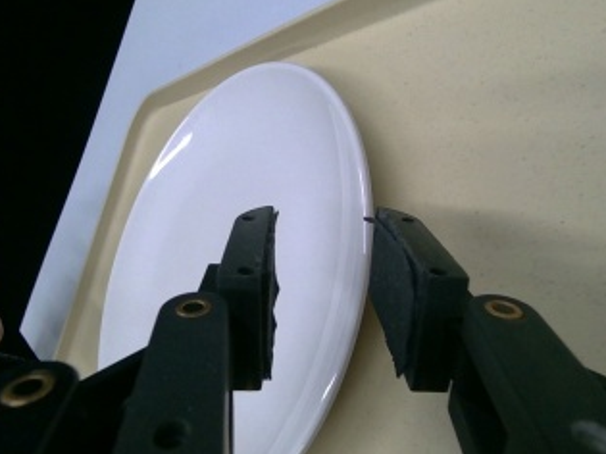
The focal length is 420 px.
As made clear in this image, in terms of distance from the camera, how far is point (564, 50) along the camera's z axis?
0.369 ft

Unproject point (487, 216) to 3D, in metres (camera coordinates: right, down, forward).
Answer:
(0.051, -0.003, 0.116)

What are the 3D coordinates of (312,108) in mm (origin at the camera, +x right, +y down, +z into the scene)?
(4, -49, 172)

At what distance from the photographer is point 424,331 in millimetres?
73

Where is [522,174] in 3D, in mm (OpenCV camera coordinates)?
(58, -14, 112)

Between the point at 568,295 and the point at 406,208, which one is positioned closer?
the point at 568,295

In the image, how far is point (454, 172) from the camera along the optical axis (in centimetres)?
12.7

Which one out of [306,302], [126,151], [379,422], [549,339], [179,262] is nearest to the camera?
[549,339]

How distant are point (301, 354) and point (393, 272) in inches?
2.67

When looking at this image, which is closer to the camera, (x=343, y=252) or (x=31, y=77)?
(x=343, y=252)

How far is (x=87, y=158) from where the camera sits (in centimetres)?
47.2

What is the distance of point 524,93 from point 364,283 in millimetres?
69

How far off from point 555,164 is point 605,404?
72mm

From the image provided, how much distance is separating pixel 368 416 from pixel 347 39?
0.489 ft

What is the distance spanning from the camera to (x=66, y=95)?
932 mm

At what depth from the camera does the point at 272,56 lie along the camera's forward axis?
220mm

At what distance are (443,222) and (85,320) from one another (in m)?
0.295

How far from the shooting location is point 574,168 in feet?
0.339

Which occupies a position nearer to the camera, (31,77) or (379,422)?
(379,422)

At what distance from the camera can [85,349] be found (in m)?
0.302

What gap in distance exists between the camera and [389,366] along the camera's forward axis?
0.412ft

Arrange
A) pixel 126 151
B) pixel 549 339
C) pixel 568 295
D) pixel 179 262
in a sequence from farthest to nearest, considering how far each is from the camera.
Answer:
pixel 126 151 → pixel 179 262 → pixel 568 295 → pixel 549 339

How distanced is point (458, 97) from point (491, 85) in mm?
10
